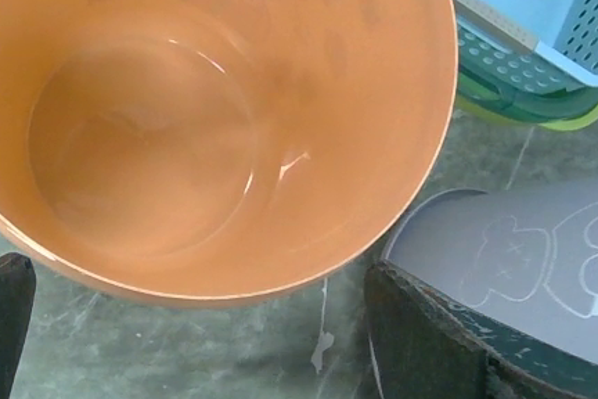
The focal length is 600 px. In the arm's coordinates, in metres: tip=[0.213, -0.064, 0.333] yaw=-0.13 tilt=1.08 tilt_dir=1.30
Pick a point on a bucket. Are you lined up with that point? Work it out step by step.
Bucket: at (180, 18)
Going straight down, the gripper lands at: (104, 287)
Gap right in the picture: about 0.047 m
Gap up in the picture: about 0.209 m
Picture right, in the arm's axes = (cos(yaw), sin(yaw)) = (cos(-0.13), sin(-0.13)) = (0.992, -0.130)
Picture up, in the arm's axes = (-sin(yaw), cos(yaw)) = (0.130, 0.992)
Move = gap right * picture right + gap up * picture up = 0.047 * (0.992, -0.130) + 0.209 * (0.130, 0.992) = (0.074, 0.201) m
Goal = tip + move = (0.213, -0.064) + (0.074, 0.201) = (0.287, 0.137) m
Distance to move = sqrt(0.074^2 + 0.201^2) = 0.214 m
Lined up (within 0.02 m)? 0.214 >= 0.02, so no
